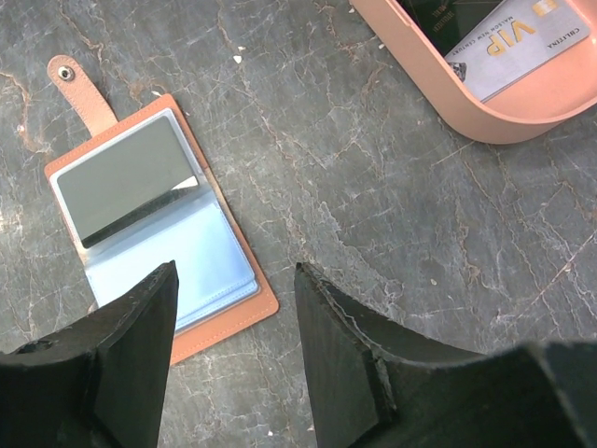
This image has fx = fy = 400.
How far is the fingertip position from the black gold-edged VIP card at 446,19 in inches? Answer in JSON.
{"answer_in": 7.7}

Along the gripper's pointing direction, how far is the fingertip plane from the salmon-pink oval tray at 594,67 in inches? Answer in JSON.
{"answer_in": 5.0}

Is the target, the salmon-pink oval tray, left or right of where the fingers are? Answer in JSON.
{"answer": "right"}

